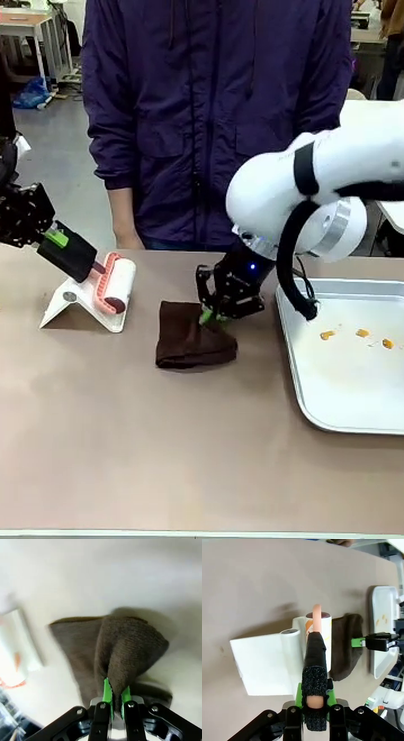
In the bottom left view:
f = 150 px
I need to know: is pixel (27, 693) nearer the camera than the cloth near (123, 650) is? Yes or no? No
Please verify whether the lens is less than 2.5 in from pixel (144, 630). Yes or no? No
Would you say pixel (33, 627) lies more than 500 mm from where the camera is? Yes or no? No
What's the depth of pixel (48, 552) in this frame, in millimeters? 147 mm
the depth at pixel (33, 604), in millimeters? 199 mm
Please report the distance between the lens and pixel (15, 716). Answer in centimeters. 177.2 cm
